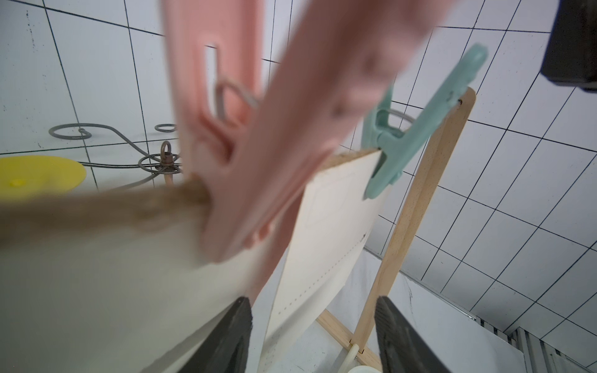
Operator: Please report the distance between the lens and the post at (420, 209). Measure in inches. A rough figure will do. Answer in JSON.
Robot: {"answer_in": 11}
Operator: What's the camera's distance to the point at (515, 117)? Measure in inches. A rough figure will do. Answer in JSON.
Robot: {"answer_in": 17}
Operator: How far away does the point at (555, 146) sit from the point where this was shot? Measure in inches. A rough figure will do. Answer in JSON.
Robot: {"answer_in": 16}
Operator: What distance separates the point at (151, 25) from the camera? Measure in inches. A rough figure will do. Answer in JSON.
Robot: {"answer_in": 13}
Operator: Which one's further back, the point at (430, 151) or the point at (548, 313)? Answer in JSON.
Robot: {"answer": "point at (548, 313)"}
